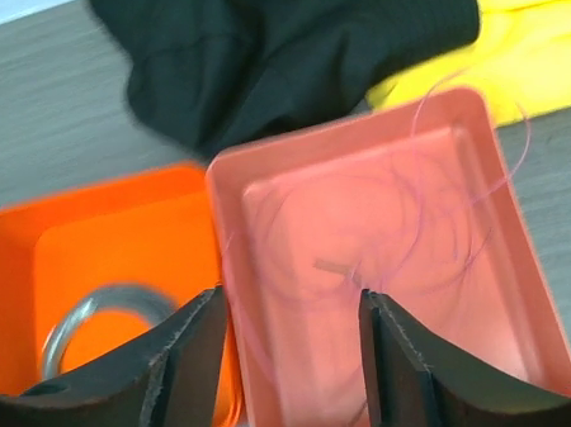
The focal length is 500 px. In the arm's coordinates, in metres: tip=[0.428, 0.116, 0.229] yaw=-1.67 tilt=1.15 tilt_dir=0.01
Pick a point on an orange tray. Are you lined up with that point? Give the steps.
Orange tray: at (138, 228)
Going straight down, the gripper lands at: (369, 348)
Error right in the picture ≈ -0.182 m
Error up in the picture ≈ 0.096 m
Picture right, in the arm's axes = (cos(yaw), sin(yaw)) = (cos(-1.67), sin(-1.67)) = (-0.099, -0.995)
Picture up, in the arm's axes = (-sin(yaw), cos(yaw)) = (0.995, -0.099)
Move = error right × picture right + error up × picture up = -0.182 × (-0.099, -0.995) + 0.096 × (0.995, -0.099) = (0.114, 0.172) m
Goal = tip + move = (0.428, 0.116) + (0.114, 0.172) = (0.542, 0.288) m
Distance to move = √(0.114² + 0.172²) = 0.206 m
Lined up (within 0.02 m)? 0.206 ≥ 0.02, so no
